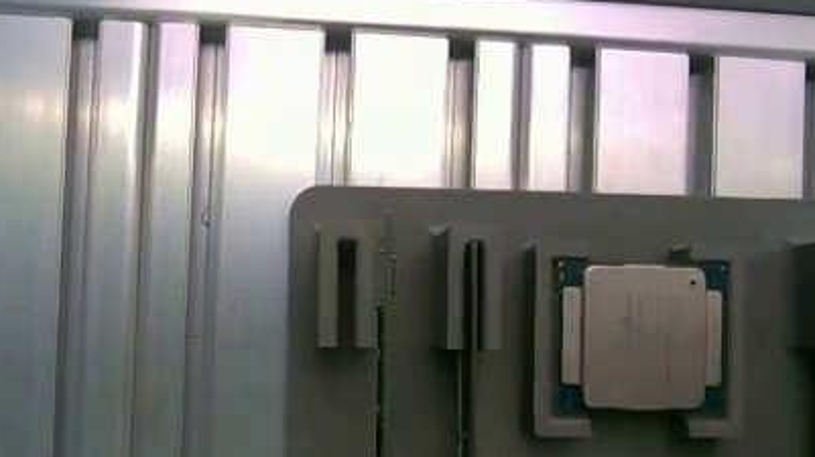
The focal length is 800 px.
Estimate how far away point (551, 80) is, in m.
0.26
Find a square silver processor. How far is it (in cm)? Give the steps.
Pixel: (643, 311)
Endpoints: (645, 267), (645, 409)
Apparent size = 409 − 267 = 142 px
Actual size ≈ 4.2 cm
Distance from the camera = focal length × actual size / apparent size = 800 × 4.2 / 142 = 23.7 cm
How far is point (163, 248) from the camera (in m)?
0.25
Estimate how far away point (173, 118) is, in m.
0.25
